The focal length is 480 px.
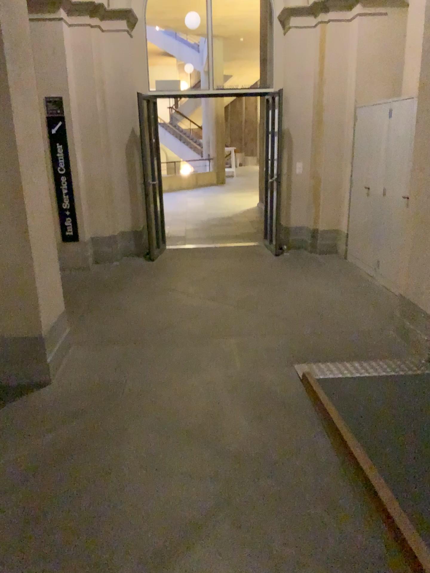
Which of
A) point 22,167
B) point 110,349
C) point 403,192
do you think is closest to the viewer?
point 22,167

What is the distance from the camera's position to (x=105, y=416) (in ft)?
9.28

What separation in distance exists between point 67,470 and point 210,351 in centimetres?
152

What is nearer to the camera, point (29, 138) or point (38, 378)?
point (29, 138)

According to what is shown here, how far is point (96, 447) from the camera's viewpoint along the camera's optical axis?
100 inches

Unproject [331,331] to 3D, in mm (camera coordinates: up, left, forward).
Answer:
(-422, -969, 3939)

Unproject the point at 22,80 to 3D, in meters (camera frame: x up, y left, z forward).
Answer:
(1.19, 1.14, 2.84)

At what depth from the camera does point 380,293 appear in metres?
4.80

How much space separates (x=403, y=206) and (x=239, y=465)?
10.5 feet

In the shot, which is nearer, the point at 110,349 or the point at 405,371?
the point at 405,371

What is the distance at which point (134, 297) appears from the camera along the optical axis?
490 centimetres

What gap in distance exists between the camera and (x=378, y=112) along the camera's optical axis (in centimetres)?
488

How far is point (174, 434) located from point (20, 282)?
1.41 m

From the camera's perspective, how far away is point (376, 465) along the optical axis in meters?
2.20

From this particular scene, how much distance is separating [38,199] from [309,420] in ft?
7.39

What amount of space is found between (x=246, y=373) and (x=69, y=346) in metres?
1.45

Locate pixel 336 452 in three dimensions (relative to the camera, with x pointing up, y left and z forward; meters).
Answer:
(-0.86, -0.61, 2.38)

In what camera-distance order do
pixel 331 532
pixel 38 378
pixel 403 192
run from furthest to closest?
pixel 403 192 > pixel 38 378 > pixel 331 532

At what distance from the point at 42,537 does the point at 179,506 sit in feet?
1.89

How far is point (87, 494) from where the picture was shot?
2.20 meters

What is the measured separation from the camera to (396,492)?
200cm

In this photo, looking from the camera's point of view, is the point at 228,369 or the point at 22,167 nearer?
the point at 22,167

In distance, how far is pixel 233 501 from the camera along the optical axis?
2146 millimetres
